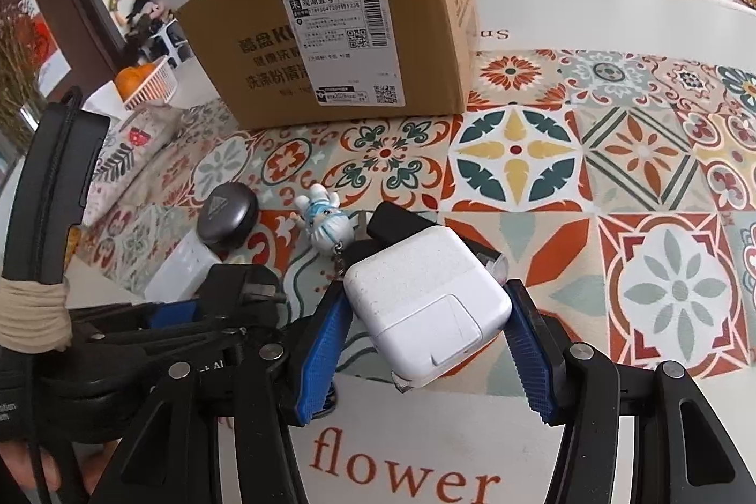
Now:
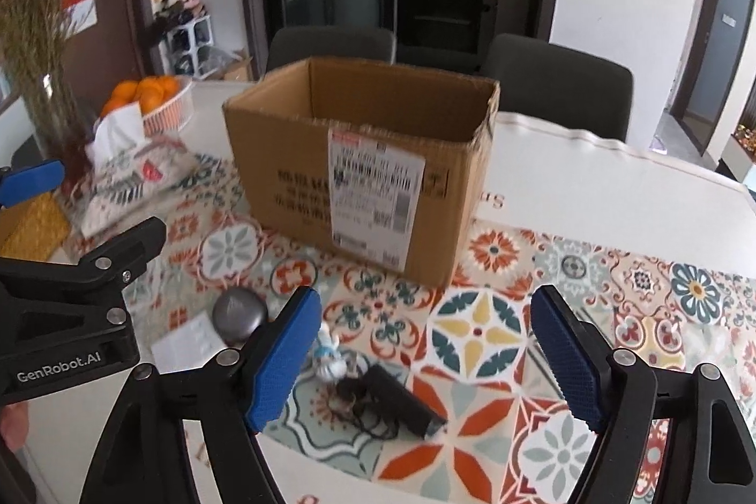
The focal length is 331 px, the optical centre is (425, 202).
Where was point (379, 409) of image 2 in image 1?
hidden
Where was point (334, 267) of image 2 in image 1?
[329, 135]
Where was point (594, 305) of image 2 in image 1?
[648, 104]
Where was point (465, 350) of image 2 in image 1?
[505, 173]
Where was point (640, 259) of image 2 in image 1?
[680, 62]
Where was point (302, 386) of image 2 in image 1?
[304, 273]
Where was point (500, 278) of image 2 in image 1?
[526, 93]
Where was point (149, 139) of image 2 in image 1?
[132, 111]
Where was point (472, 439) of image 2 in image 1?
[548, 288]
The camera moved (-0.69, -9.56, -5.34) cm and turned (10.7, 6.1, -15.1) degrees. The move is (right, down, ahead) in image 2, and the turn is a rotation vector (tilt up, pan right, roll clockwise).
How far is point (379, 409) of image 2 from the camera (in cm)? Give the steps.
Same point in image 1: hidden, so can't triangulate
Depth ≈ 21.7 cm
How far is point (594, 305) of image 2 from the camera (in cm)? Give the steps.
Same point in image 1: (648, 104)
Lens distortion: too large to triangulate
Depth ≈ 29.3 cm
